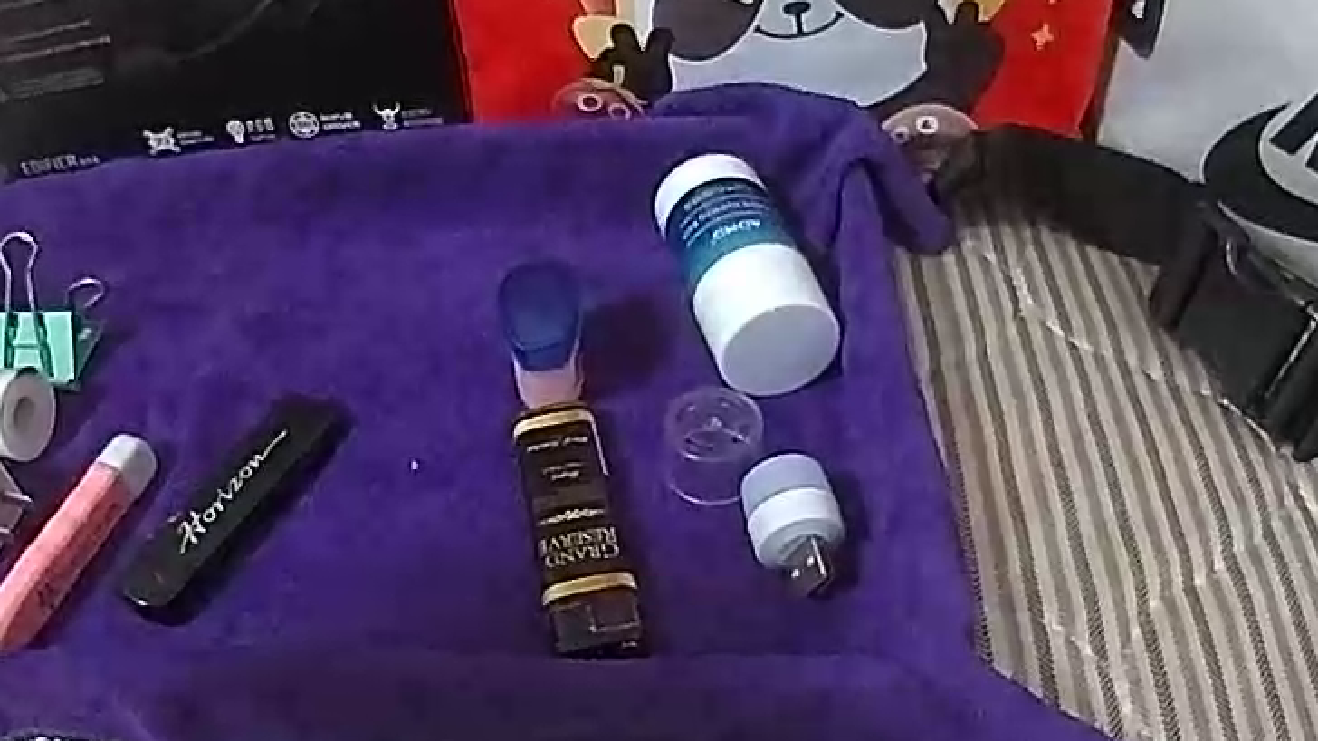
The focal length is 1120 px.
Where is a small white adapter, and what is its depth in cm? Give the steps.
Location: (793, 511)
Edges: (778, 456), (812, 593)
Apparent span = √((812 - 778)² + (593 - 456)²) = 141 px
Physical span ≈ 3.5 cm
Depth = focal length × physical span / apparent span = 1120 × 3.5 / 141 = 27.8 cm
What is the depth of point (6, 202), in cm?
36.5
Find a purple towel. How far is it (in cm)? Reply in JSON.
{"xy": [404, 716], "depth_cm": 23.8}
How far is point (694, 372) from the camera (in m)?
0.325
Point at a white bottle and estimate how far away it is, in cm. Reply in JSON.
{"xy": [743, 270], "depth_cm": 30.1}
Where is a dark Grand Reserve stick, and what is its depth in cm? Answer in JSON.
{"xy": [585, 533], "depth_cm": 28.1}
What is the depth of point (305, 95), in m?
0.391
